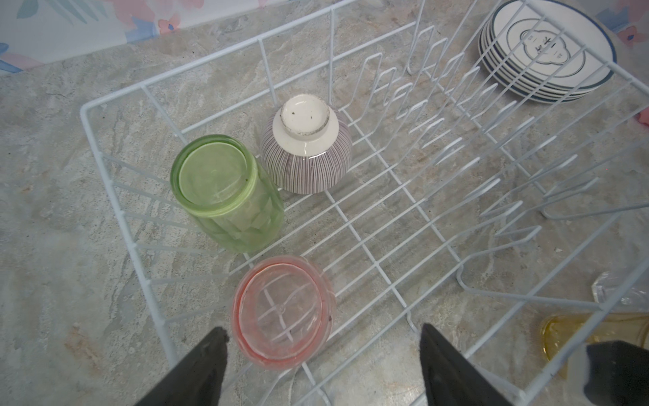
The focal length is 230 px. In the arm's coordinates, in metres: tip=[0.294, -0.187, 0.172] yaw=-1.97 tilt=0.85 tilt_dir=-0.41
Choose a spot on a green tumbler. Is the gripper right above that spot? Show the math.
Green tumbler: at (224, 189)
Where the gripper would land: (316, 329)
Error right in the image ≈ -0.067 m
Error up in the image ≈ 0.088 m
Image right, in the arm's axes = (cos(yaw), sin(yaw)) = (cos(-1.97), sin(-1.97)) = (-0.389, -0.921)
Image up, in the arm's axes = (-sin(yaw), cos(yaw)) = (0.921, -0.389)
Move = error right × image right + error up × image up = -0.067 × (-0.389, -0.921) + 0.088 × (0.921, -0.389) = (0.107, 0.027) m
New position = tip + move = (0.294, -0.187) + (0.107, 0.027) = (0.401, -0.160) m
Distance to move = √(0.107² + 0.027²) = 0.110 m
Lined up (within 0.02 m)? 0.110 ≥ 0.02, so no
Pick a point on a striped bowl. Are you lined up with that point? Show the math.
Striped bowl: at (305, 175)
Where the gripper would land: (316, 329)
Error right in the image ≈ -0.010 m
Error up in the image ≈ 0.131 m
Image right, in the arm's axes = (cos(yaw), sin(yaw)) = (cos(-1.97), sin(-1.97)) = (-0.389, -0.921)
Image up, in the arm's axes = (-sin(yaw), cos(yaw)) = (0.921, -0.389)
Move = error right × image right + error up × image up = -0.010 × (-0.389, -0.921) + 0.131 × (0.921, -0.389) = (0.125, -0.042) m
New position = tip + move = (0.294, -0.187) + (0.125, -0.042) = (0.419, -0.229) m
Distance to move = √(0.125² + (-0.042)²) = 0.132 m
Lined up (within 0.02 m)? 0.132 ≥ 0.02, so no
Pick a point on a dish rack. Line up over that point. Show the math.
Dish rack: at (490, 189)
Where the gripper would land: (316, 329)
Error right in the image ≈ 0.234 m
Error up in the image ≈ 0.144 m
Image right, in the arm's axes = (cos(yaw), sin(yaw)) = (cos(-1.97), sin(-1.97)) = (-0.389, -0.921)
Image up, in the arm's axes = (-sin(yaw), cos(yaw)) = (0.921, -0.389)
Move = error right × image right + error up × image up = 0.234 × (-0.389, -0.921) + 0.144 × (0.921, -0.389) = (0.042, -0.272) m
New position = tip + move = (0.294, -0.187) + (0.042, -0.272) = (0.336, -0.459) m
Distance to move = √(0.042² + (-0.272)²) = 0.275 m
Lined up already (within 0.02 m)? 0.275 ≥ 0.02, so no
